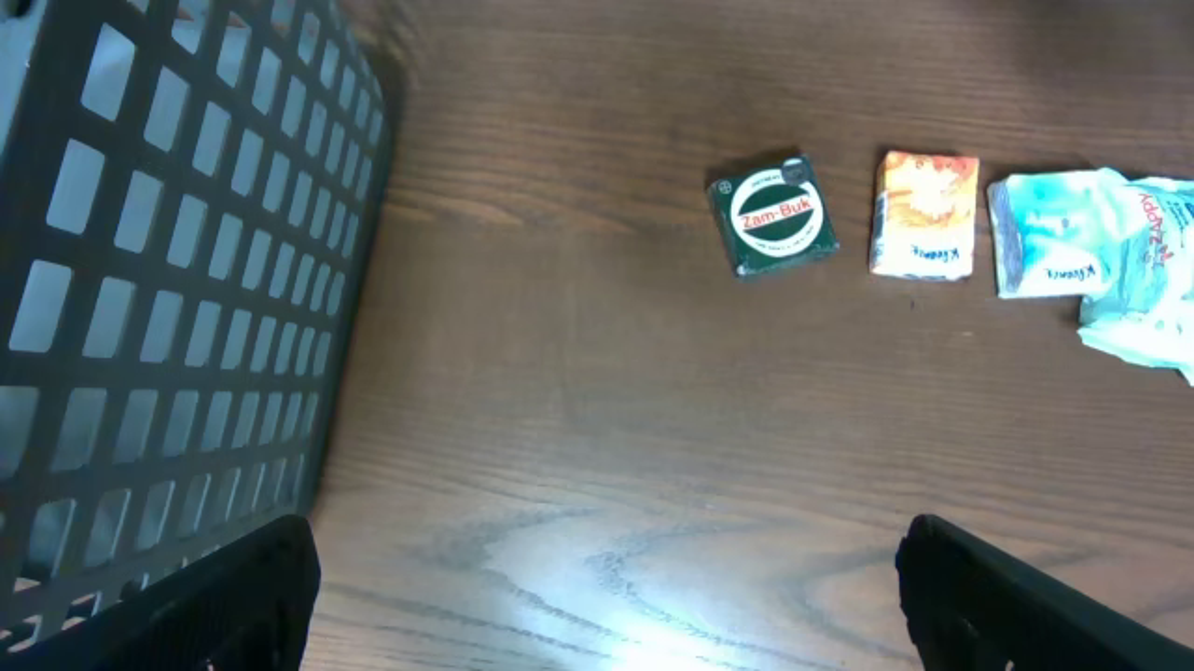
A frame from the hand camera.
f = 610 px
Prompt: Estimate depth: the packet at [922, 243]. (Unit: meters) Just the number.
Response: 0.362

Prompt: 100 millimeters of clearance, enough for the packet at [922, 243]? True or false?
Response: True

